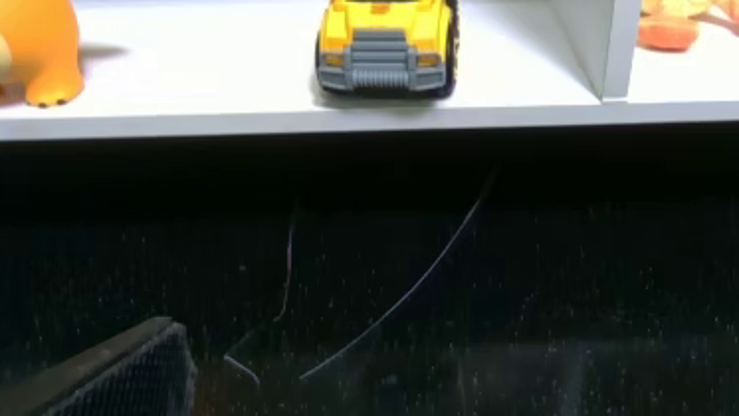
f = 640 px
Out of point column 581, row 228 and point column 629, row 323, the one further from the camera is point column 581, row 228.
Of the two, point column 175, row 315 and point column 434, row 50, the one nearest the camera is point column 434, row 50.
The Euclidean distance from point column 74, row 337 to point column 218, row 107 measures 5.2 in.
The straight-line distance between point column 440, row 290 and point column 175, row 315 is 5.2 in.
The direct distance between point column 629, row 323 and point column 581, row 228 works out to 3.0 in.
The distance between the lens and point column 218, row 107 is 12.0 in.
Seen from the camera, point column 74, row 337 lies at a depth of 13.0 in.
